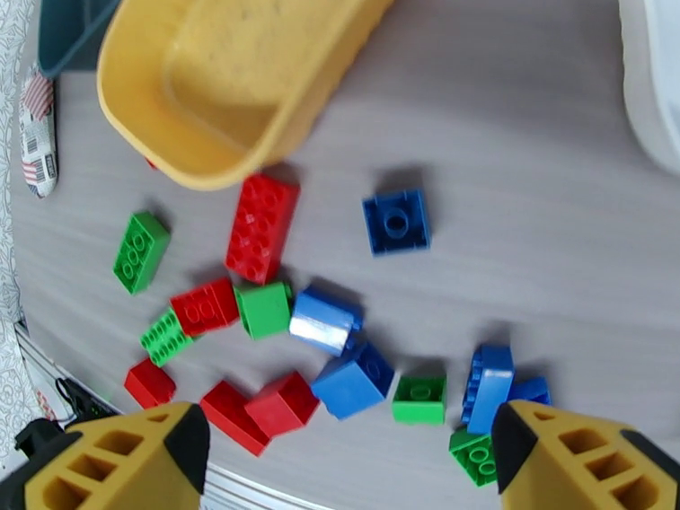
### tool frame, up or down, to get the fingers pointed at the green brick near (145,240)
Move down.

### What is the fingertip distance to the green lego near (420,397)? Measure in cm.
Distance is 13.9 centimetres.

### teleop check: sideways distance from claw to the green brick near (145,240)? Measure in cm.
Should be 16.3 centimetres left.

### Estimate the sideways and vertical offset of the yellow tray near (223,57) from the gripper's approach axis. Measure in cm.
You'd move 9.4 centimetres left and 9.4 centimetres up.

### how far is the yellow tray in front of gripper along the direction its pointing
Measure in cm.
About 20.2 centimetres, forward only.

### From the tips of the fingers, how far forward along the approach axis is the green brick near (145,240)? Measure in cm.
That'd be 17.2 centimetres.

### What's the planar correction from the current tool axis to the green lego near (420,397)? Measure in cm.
Move the gripper 3.7 centimetres right and 9.8 centimetres down.

